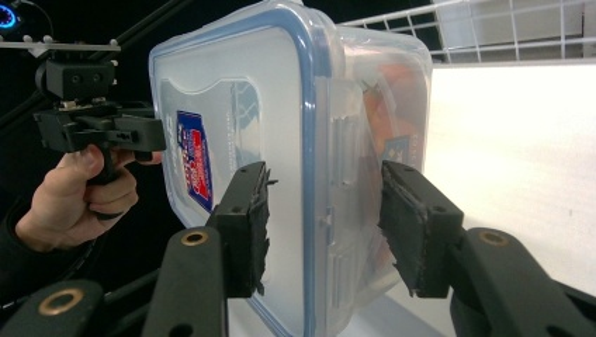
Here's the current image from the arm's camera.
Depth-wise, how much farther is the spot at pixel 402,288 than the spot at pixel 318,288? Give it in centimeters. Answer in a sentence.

The extra depth of the spot at pixel 402,288 over the spot at pixel 318,288 is 24 cm.

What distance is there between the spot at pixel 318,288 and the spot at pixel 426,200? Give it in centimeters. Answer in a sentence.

The direct distance between the spot at pixel 318,288 and the spot at pixel 426,200 works out to 4 cm.

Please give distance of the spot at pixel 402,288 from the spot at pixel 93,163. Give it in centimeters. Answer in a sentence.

A string stretched from the spot at pixel 402,288 to the spot at pixel 93,163 would measure 32 cm.

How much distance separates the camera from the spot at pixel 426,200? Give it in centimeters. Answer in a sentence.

From where the picture was taken, the spot at pixel 426,200 is about 8 cm away.

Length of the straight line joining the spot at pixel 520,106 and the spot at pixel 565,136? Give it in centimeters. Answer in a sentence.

From the spot at pixel 520,106 to the spot at pixel 565,136 it is 7 cm.

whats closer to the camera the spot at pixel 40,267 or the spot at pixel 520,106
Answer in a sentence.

Between the spot at pixel 520,106 and the spot at pixel 40,267, the nearer to the camera turns out to be the spot at pixel 40,267.

